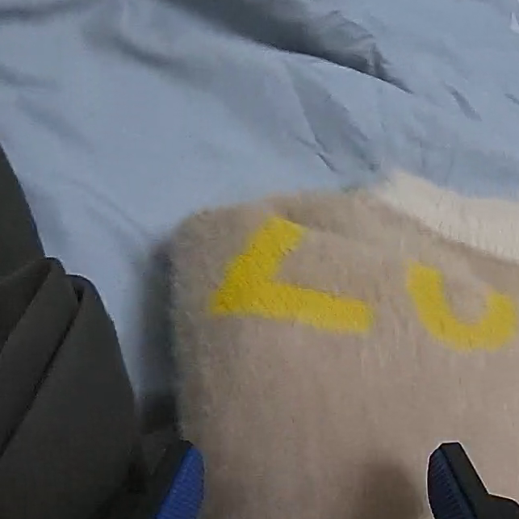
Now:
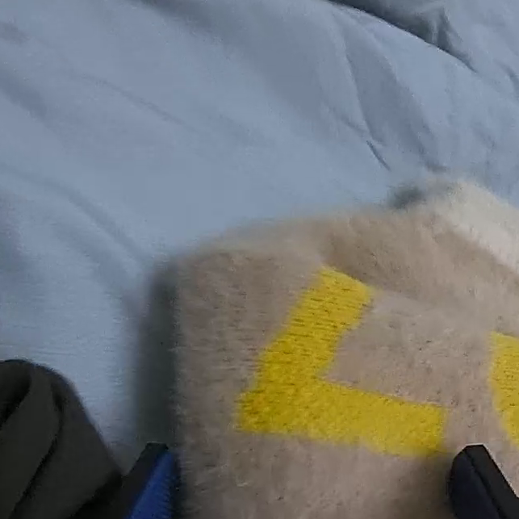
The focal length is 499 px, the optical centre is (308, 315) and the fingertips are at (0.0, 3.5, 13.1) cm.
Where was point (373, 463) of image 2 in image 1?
[308, 332]
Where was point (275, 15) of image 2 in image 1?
[237, 65]
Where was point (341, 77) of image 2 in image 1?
[291, 106]
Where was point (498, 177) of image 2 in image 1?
[432, 169]
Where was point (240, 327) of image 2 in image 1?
[214, 253]
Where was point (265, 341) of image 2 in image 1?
[230, 259]
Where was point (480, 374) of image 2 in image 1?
[398, 282]
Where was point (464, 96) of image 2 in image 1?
[393, 109]
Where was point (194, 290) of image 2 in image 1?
[183, 236]
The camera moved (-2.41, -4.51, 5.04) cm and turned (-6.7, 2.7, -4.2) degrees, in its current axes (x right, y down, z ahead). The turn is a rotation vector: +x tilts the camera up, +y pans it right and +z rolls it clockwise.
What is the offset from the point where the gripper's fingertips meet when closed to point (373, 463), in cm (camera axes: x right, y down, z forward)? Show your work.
In image 1: (308, 332)
Lens distortion: small
With the camera's turn undone = (308, 332) rotated by (6.7, -2.7, 4.2) degrees = (285, 273)
Disparity in y = 273 − 463 = -190 px
Pixels from centre = 273 − 315 = -42 px
Depth = (focal length × move down − pixels from centre × move ahead) ÷ disparity = (499 × (-4.51) − (-42) × 5.04) ÷ (-190) = (-2250.49 − (-211.68)) ÷ (-190) = -2038.81 ÷ (-190) = 10.7 cm
Right of the camera = (x − centre x) × depth ÷ focal length = (373 − 308) × 10.7 ÷ 499 = 1.4 cm
Down from the camera = (y − centre y) × depth ÷ focal length = (463 − 315) × 10.7 ÷ 499 = 3.2 cm
Offset = (right, down, depth) − fingertips = (1.4, 3.2, 10.7) − (0.0, 3.5, 13.1) = (1.4, -0.3, -2.4) cm
Between the fingers? yes
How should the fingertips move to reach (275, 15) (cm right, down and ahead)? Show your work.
In image 1: (237, 65)
Lens distortion: too large to triangulate
Depth ≈ 16.6 cm
Right of the camera ≈ -1.3 cm
Down from the camera ≈ -11.5 cm
Offset = (right, down, depth) − fingertips = (-1.3, -11.5, 16.6) − (0.0, 3.5, 13.1) = (-1.3, -15.0, 3.5) cm
Between the fingers? no
